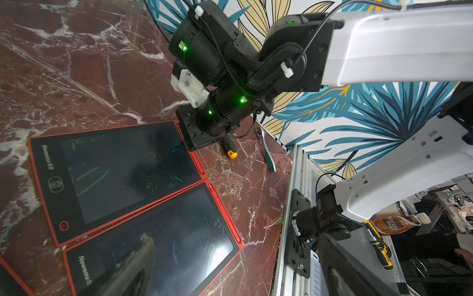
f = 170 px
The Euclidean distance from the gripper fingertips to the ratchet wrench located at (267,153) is forty-one centimetres.
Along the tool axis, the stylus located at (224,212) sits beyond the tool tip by eighteen centimetres.
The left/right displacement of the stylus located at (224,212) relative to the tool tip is two centimetres to the left.
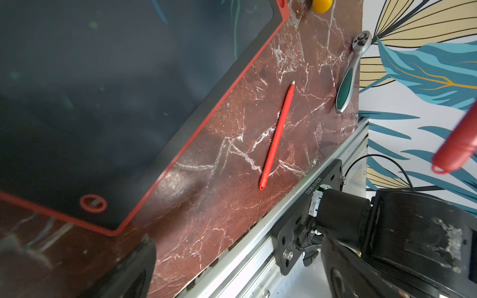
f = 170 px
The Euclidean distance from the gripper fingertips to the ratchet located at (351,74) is thirty centimetres.
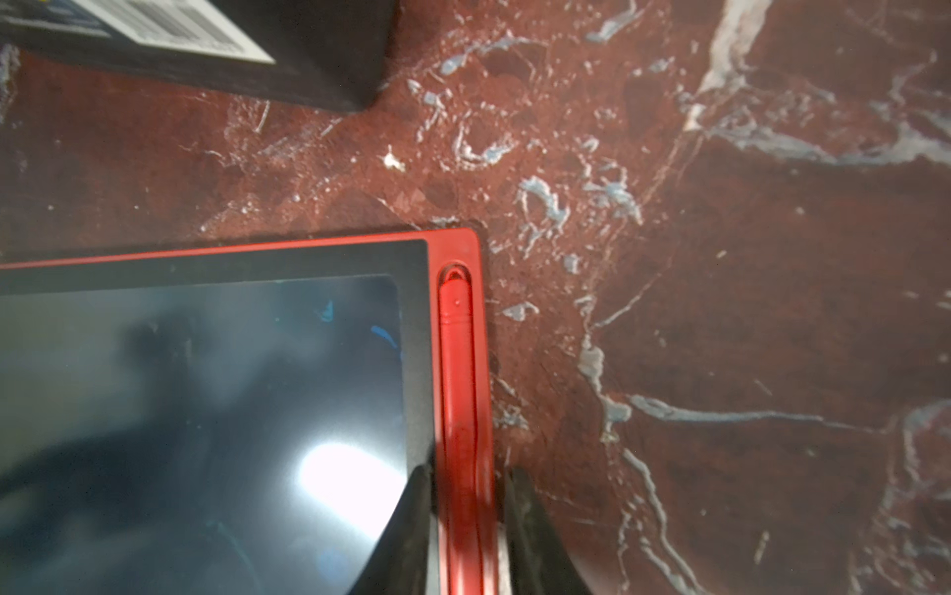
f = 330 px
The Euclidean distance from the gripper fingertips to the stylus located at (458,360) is three centimetres.
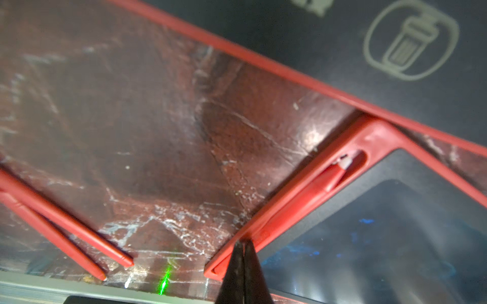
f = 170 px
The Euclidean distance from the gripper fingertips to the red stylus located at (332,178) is six centimetres.
